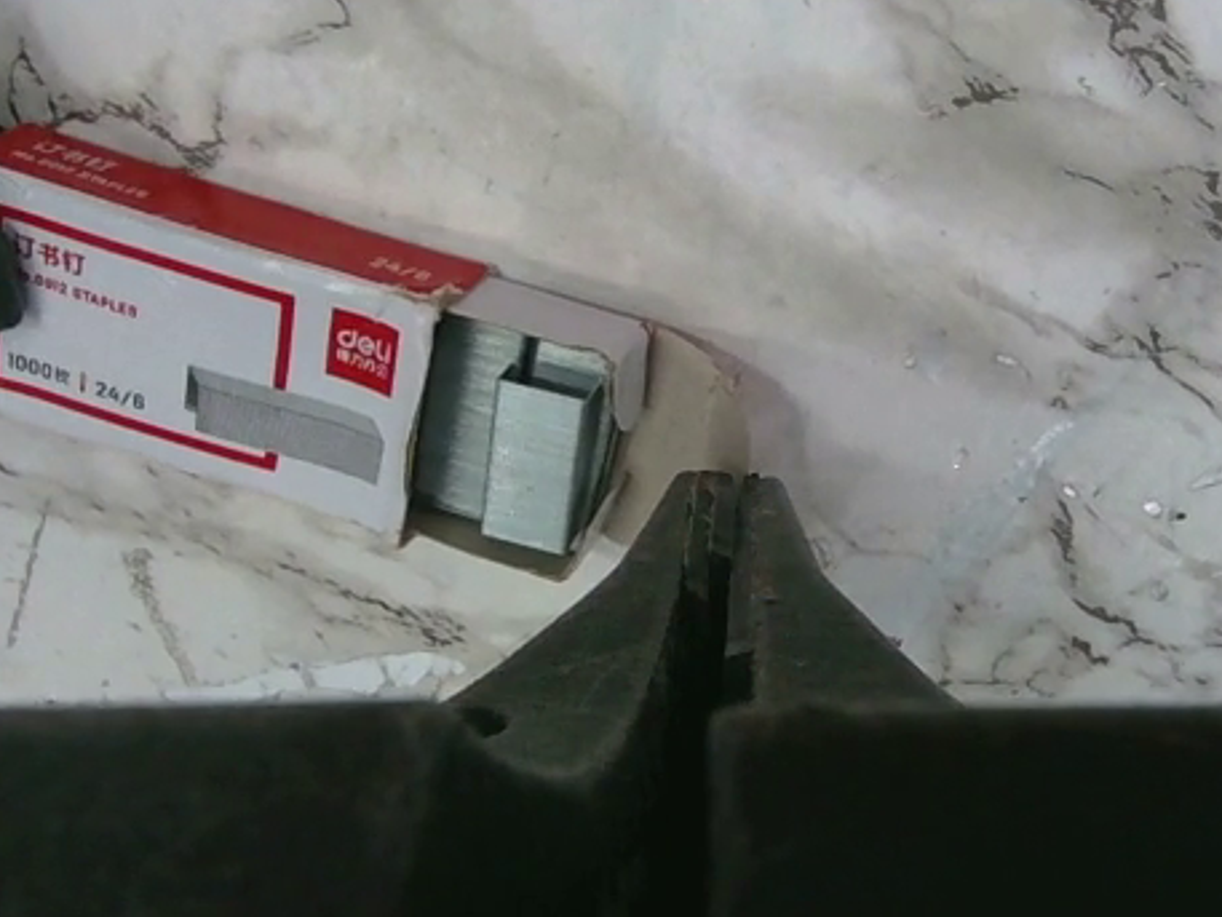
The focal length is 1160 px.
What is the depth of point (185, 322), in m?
0.154
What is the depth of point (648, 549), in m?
0.112
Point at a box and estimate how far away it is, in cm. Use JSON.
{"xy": [258, 343], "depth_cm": 15.4}
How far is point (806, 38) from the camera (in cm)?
14.7
